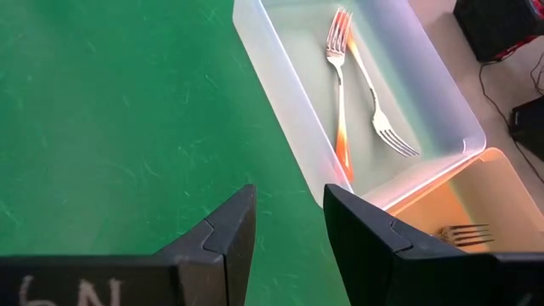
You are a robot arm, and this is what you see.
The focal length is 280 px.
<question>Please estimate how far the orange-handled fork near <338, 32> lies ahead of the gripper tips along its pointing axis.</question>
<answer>Approximately 27.8 cm.</answer>
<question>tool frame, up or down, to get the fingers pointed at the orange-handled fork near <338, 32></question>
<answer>Up.</answer>
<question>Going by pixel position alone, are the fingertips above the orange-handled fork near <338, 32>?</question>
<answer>No.</answer>
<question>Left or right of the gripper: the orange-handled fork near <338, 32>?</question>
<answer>Right.</answer>
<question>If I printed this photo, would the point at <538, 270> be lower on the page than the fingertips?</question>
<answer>Yes.</answer>
